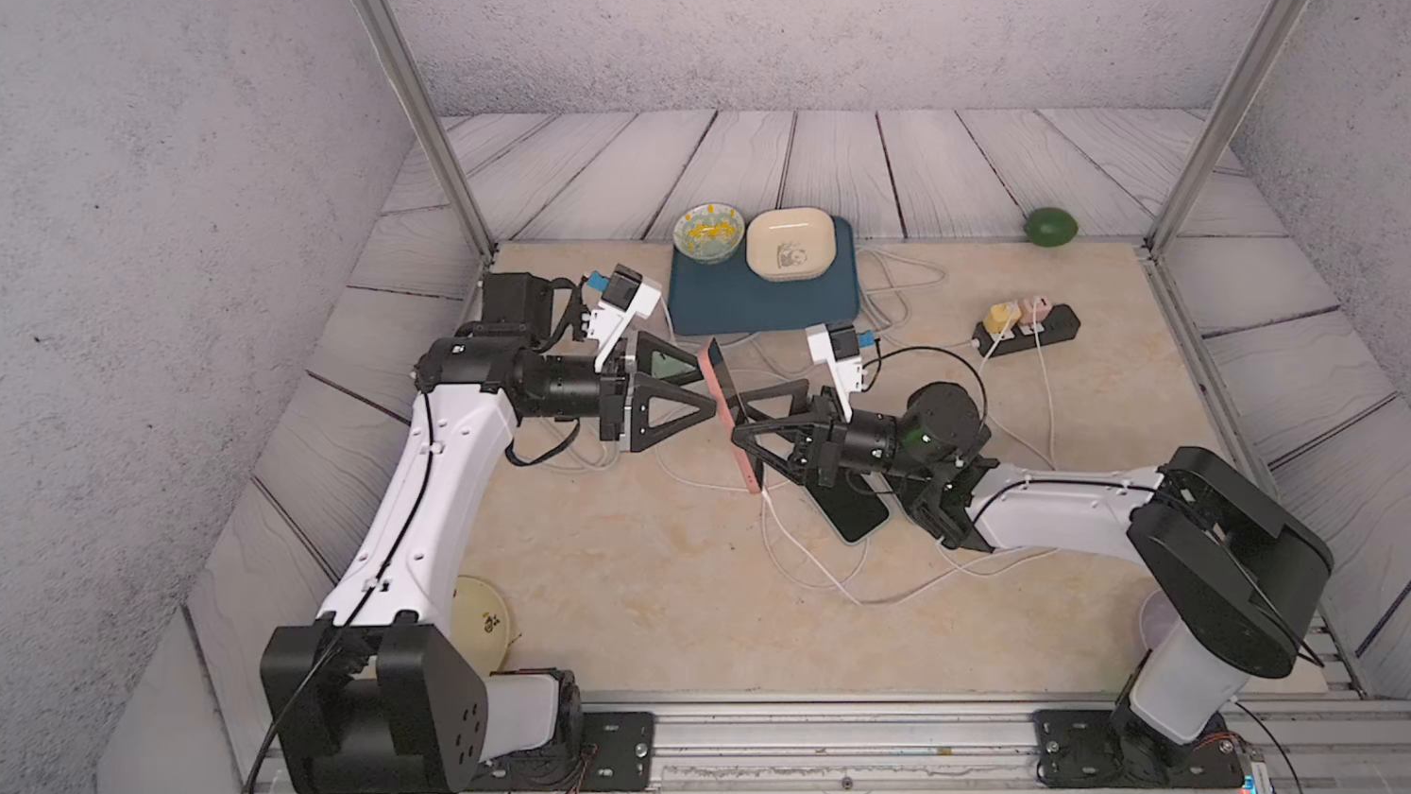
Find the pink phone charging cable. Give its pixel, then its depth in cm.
(967, 575), 86.5 cm
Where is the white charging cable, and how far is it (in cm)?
(849, 563), 87.9 cm
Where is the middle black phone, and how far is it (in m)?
(845, 500), 0.906 m
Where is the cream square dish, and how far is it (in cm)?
(781, 245), 119.3 cm
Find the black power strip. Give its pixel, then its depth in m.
(1061, 322), 1.090 m
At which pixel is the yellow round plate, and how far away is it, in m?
(479, 622), 0.830 m
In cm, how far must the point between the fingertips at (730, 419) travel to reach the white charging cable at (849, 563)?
31.4
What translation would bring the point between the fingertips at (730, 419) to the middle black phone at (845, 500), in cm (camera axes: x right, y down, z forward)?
13.0, 14.1, 21.8
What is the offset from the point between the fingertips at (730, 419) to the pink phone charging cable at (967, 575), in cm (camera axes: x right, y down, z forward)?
27.4, 22.0, 17.8
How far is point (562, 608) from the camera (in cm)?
84.5
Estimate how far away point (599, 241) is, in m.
1.256
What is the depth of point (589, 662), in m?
0.823
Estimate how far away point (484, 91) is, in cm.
104.7
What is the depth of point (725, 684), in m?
0.793
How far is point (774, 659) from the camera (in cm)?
81.2
